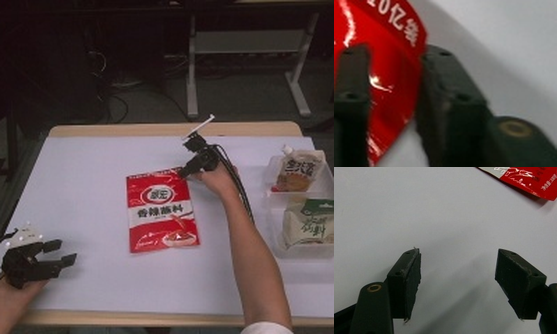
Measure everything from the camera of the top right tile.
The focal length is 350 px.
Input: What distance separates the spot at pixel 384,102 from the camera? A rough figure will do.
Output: 10 centimeters.
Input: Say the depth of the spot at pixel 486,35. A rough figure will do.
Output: 12 centimeters.
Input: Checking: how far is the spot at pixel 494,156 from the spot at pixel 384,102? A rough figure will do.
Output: 4 centimeters.
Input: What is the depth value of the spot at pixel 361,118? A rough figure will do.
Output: 7 centimeters.
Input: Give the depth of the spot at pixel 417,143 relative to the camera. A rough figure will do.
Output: 10 centimeters.
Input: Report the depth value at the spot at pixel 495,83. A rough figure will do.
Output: 12 centimeters.
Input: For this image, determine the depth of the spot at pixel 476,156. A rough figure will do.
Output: 8 centimeters.
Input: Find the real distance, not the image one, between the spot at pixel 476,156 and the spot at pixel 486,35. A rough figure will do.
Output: 6 centimeters.
